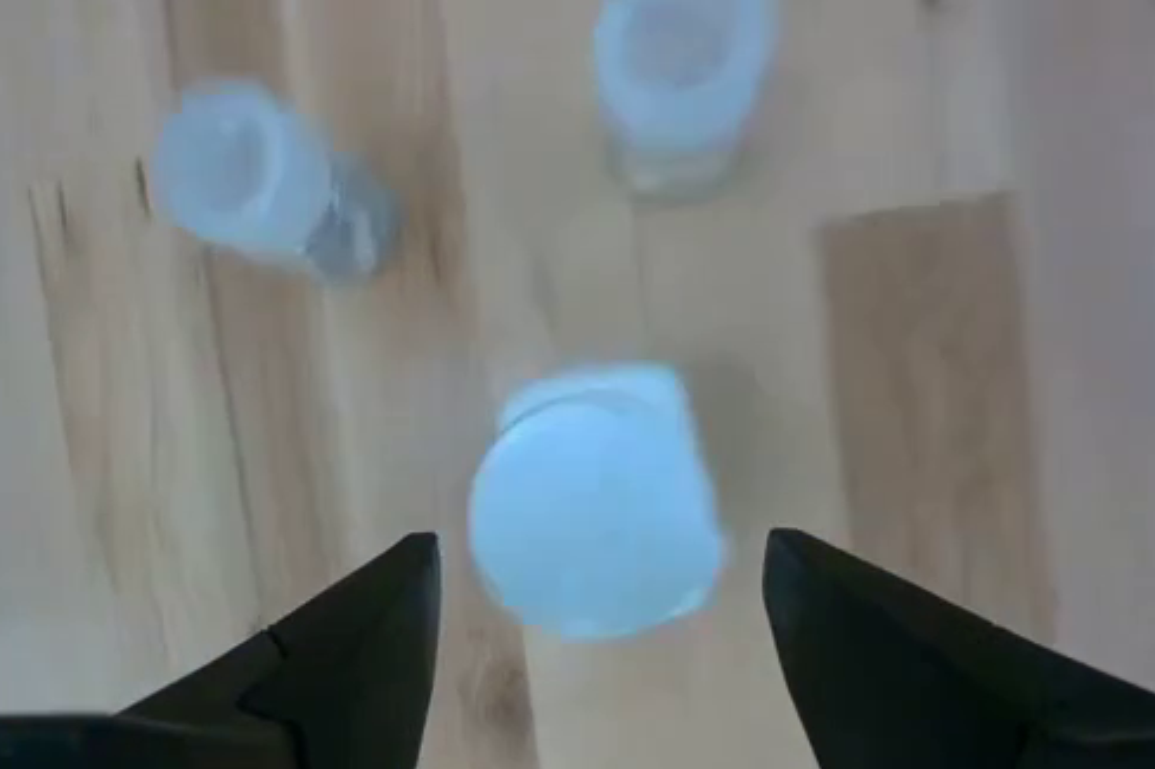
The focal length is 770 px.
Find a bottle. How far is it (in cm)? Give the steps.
Pixel: (278, 199)
Edge pixels: (229, 246), (317, 135)
Size in pixels = sqrt((317 - 229)^2 + (246 - 135)^2) = 142 px
Physical size ≈ 2.9 cm
Distance from the camera = focal length * physical size / size in pixels = 770 * 2.9 / 142 = 15.7 cm
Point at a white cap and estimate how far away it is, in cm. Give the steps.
Pixel: (595, 507)
Edge pixels: (472, 544), (703, 472)
Size in pixels = sqrt((703 - 472)^2 + (544 - 472)^2) = 242 px
Physical size ≈ 3.9 cm
Distance from the camera = focal length * physical size / size in pixels = 770 * 3.9 / 242 = 12.4 cm
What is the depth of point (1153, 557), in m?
0.185
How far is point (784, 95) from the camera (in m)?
0.191
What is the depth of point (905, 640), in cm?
7.2
